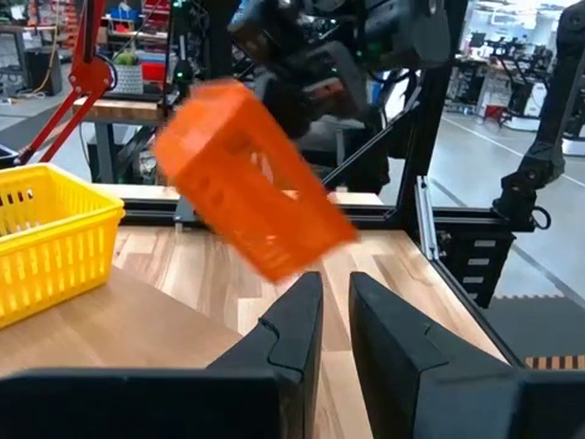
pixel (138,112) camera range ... 1651 mm
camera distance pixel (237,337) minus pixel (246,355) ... 208 mm
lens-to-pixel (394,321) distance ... 73 mm
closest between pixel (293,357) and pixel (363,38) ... Pixel (293,357)
